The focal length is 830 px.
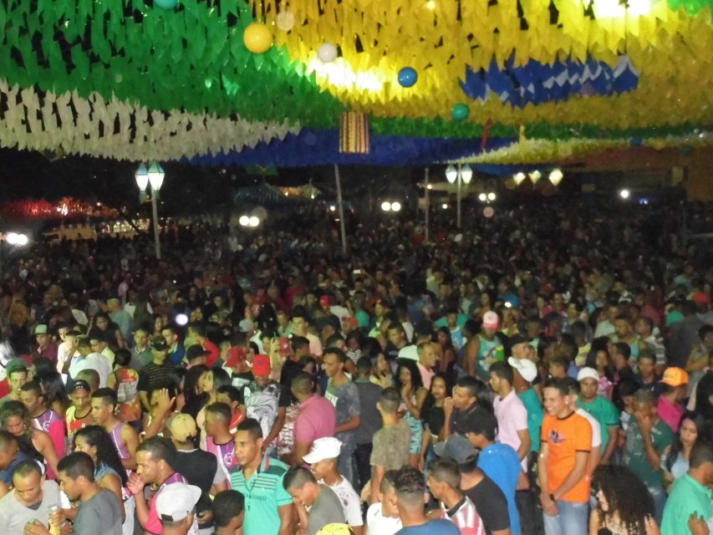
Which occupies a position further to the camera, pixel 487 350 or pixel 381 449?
pixel 487 350

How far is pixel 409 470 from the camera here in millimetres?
3536

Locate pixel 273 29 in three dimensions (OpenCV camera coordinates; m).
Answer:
(-0.55, -1.57, 5.48)

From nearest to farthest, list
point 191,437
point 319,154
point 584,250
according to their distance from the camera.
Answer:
point 191,437
point 319,154
point 584,250

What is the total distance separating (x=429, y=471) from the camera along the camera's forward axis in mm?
3788

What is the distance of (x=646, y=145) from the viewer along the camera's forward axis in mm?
16754

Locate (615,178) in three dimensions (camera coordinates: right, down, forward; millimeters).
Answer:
(11324, -3893, 36784)

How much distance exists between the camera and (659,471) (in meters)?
5.03

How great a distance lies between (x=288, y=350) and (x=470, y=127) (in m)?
5.25

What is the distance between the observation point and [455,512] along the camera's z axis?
3697 mm

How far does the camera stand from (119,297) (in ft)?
39.6

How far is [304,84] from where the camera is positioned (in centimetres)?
736

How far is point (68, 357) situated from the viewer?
7429mm

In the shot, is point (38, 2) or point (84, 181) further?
point (84, 181)

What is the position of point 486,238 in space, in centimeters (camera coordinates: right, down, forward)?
(353, -78, 2267)

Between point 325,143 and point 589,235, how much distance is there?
12994 millimetres

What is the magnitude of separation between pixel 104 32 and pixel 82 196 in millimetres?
24331

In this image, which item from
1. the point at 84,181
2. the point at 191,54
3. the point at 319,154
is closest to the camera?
the point at 191,54

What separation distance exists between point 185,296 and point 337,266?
3.43 metres

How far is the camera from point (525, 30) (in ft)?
18.1

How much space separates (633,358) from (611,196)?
1169 inches

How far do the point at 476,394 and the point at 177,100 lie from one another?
3949 mm

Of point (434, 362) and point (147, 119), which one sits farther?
point (147, 119)
